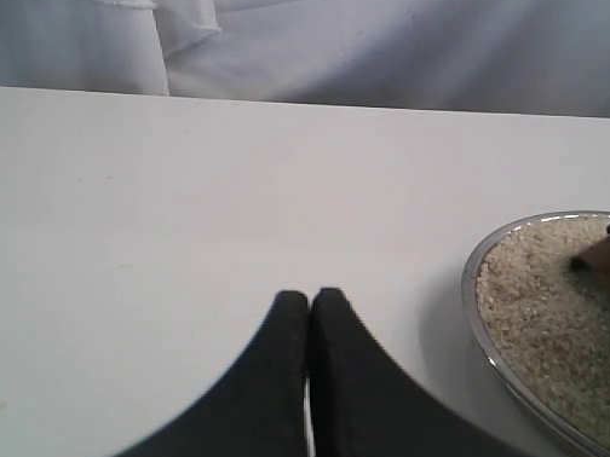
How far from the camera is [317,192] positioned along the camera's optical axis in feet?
1.662

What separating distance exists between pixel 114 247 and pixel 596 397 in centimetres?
32.4

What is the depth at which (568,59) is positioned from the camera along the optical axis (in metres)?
0.797

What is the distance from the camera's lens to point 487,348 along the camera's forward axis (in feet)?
1.048

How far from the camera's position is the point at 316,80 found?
0.769 meters

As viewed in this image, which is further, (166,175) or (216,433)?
(166,175)

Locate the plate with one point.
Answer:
(473, 296)

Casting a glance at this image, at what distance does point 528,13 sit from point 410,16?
15.4 centimetres

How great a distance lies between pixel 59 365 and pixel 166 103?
1.157 ft

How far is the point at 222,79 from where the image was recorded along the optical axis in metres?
0.744

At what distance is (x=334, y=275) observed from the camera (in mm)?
424

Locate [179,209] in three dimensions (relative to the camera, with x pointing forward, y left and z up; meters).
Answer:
(0.478, 0.101, 0.015)

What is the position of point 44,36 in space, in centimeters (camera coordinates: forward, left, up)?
(68.7, 30.3, 22.3)

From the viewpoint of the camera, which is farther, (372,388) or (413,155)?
(413,155)

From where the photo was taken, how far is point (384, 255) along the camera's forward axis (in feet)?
1.460

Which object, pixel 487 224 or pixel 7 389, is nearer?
pixel 7 389

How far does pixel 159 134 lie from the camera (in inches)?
22.73

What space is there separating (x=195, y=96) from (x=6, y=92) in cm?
21.6
